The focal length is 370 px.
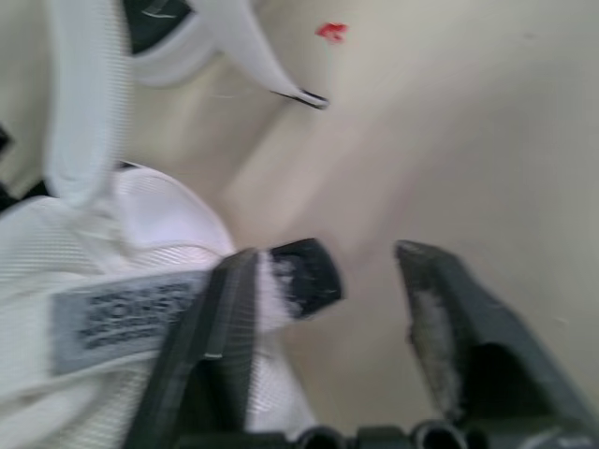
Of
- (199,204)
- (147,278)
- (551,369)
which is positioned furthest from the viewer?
(199,204)

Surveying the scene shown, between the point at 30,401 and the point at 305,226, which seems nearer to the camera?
the point at 30,401

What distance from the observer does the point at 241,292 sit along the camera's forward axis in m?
0.078

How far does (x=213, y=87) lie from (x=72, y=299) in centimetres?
13.7

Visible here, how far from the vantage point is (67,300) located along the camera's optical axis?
0.081 metres

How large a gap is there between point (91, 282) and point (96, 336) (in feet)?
0.043

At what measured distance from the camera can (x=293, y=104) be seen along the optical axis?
162mm

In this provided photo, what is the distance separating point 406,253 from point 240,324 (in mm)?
48

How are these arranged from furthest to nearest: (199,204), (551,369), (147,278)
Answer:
(199,204)
(147,278)
(551,369)

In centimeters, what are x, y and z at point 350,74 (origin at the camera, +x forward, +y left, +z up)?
(15.1, -2.0, 6.3)

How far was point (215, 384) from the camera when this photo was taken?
0.065 m

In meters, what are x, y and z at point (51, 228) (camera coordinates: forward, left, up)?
(0.092, 0.064, 0.000)

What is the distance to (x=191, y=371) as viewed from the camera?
6.0 cm

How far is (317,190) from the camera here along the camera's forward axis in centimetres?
14.5

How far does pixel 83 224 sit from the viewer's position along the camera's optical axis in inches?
3.69

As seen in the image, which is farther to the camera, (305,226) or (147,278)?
(305,226)

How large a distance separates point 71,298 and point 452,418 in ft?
0.276

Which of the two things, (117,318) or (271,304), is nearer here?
(117,318)

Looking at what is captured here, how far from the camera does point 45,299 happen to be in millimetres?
84

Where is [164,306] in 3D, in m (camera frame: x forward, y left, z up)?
(0.085, 0.032, -0.019)

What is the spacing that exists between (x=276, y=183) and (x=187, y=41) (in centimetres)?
8.8

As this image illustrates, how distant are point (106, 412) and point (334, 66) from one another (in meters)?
0.144

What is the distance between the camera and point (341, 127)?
149 millimetres
